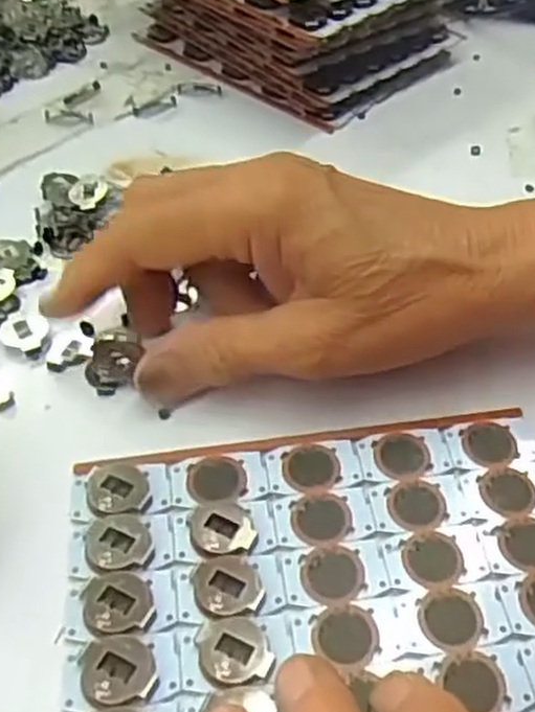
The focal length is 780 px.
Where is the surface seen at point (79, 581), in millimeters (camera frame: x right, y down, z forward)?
(-53, 63, 229)

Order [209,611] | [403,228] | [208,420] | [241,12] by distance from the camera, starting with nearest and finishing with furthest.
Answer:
[209,611] → [403,228] → [208,420] → [241,12]

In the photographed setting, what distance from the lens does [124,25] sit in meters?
0.459

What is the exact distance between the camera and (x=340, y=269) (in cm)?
23.6

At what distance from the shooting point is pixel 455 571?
230 mm

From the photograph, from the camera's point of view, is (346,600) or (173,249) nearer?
(346,600)

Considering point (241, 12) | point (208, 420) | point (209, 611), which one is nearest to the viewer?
point (209, 611)

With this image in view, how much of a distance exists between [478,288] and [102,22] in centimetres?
33.2

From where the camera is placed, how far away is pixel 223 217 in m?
0.239

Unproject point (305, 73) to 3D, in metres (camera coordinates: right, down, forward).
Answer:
(0.019, -0.141, 0.382)

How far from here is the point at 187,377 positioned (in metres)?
0.263

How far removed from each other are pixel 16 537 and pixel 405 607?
0.116 metres

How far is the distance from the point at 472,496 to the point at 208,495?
3.26 inches

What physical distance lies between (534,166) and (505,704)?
259 mm

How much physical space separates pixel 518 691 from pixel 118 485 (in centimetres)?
12.8

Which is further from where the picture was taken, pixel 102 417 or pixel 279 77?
pixel 279 77

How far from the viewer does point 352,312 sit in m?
0.239

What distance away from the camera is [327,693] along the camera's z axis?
0.190 metres

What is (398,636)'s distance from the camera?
0.218 metres

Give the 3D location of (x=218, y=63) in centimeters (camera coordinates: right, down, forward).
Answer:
(-2.7, -16.2, 42.5)

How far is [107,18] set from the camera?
18.50 inches

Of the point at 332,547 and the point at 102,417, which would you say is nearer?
the point at 332,547

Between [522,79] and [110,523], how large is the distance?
13.49 inches
